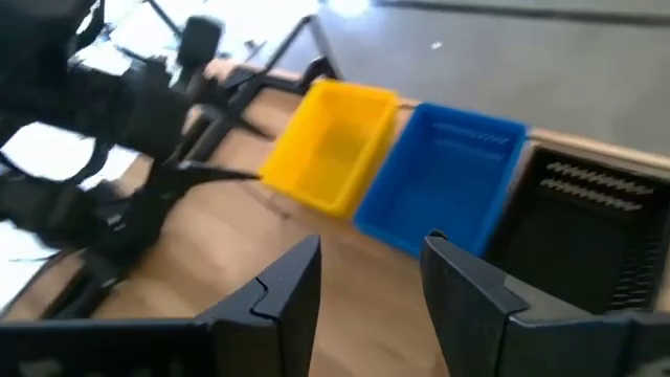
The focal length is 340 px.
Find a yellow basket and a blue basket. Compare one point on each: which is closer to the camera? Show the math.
Yellow basket: pixel (325, 161), depth ≈ 49.5 cm
Blue basket: pixel (438, 190), depth ≈ 42.2 cm
Comparison: 42.2 < 49.5
Closer: blue basket
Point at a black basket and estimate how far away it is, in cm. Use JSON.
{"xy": [578, 241], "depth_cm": 34.1}
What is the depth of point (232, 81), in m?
0.663
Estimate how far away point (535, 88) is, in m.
1.532
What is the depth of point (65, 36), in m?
0.244
